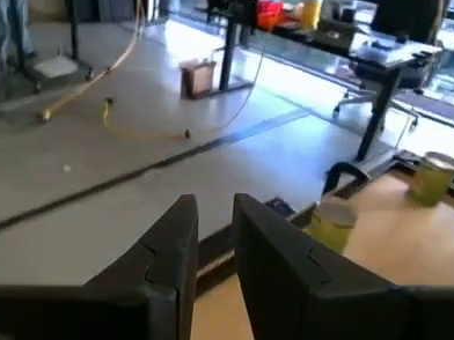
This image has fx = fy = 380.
- lens-to-can @ (439, 165) distance (cm): 76.2
- the can @ (439, 165) longest dimension (cm): 11.2
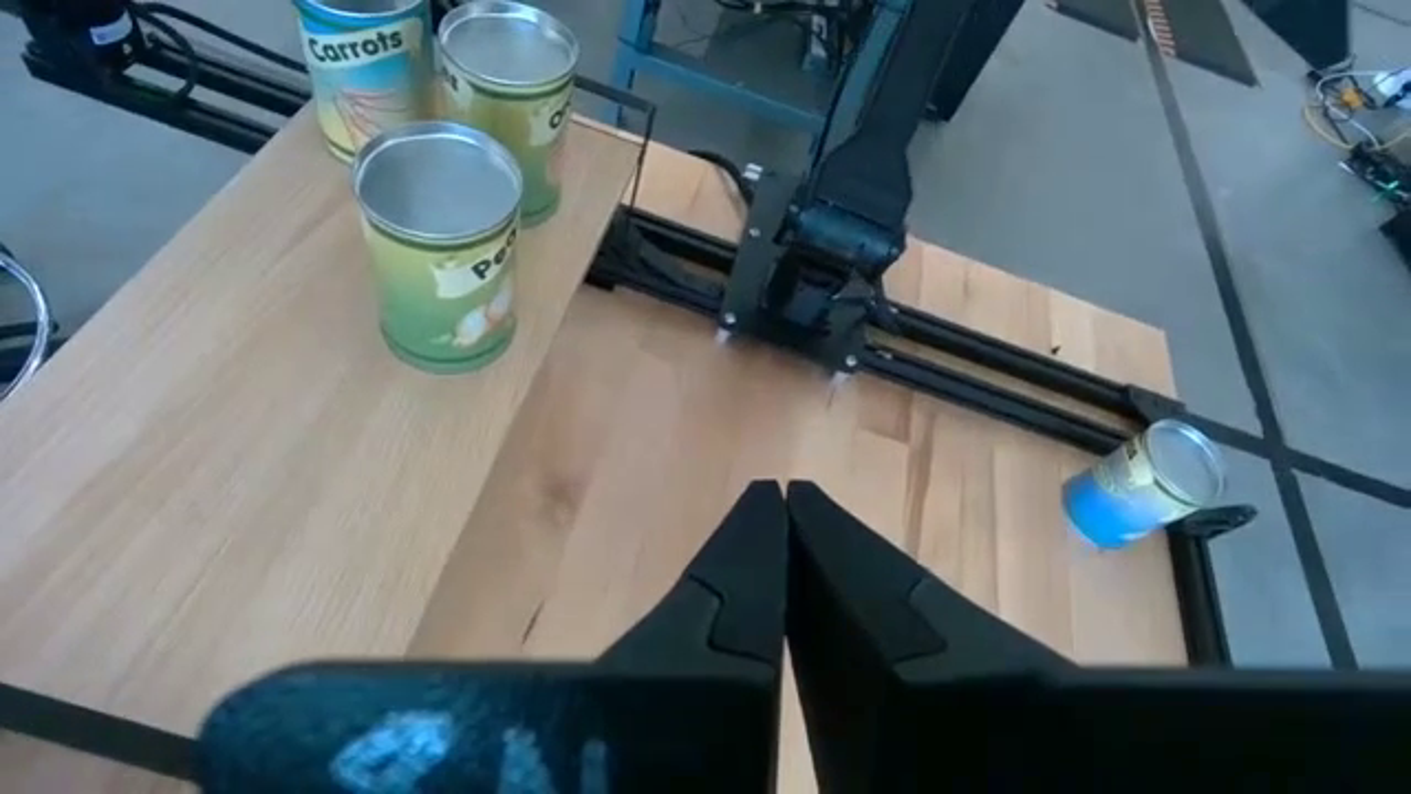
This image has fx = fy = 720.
- lens-to-blue-sided can @ (1158, 481) distance (cm): 51.3
